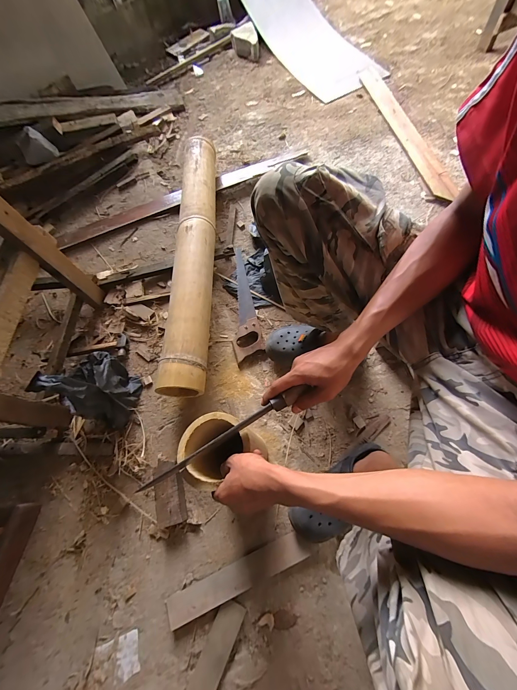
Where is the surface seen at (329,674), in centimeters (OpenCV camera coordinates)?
(13.4, 62.1, 50.9)

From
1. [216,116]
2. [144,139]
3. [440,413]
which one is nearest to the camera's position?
[440,413]

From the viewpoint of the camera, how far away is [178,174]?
1163mm

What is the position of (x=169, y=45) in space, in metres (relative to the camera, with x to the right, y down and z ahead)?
(-0.510, -1.709, 1.539)

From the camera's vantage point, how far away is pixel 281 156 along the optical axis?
3.748 feet

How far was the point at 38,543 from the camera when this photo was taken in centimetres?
66.4

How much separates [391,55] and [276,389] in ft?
6.57

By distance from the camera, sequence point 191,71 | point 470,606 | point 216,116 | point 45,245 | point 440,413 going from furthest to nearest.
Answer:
point 191,71 > point 216,116 > point 45,245 > point 440,413 > point 470,606

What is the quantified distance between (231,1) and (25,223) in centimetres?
215.5

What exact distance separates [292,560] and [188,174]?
3.757ft

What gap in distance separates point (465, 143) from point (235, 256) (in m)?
0.74

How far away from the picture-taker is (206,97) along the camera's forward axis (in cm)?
139.9

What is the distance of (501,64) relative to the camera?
0.26m

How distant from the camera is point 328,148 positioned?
1.17 m

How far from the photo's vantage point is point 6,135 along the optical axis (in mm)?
1143

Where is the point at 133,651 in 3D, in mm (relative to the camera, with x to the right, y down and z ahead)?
(-259, 636, 560)

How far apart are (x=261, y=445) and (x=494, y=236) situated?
0.59 metres

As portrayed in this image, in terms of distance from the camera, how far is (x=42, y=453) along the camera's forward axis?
0.78 m

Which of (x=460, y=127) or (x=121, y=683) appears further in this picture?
(x=121, y=683)

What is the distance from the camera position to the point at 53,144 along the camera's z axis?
1.14m

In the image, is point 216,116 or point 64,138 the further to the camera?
point 216,116

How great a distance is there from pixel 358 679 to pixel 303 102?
6.537ft
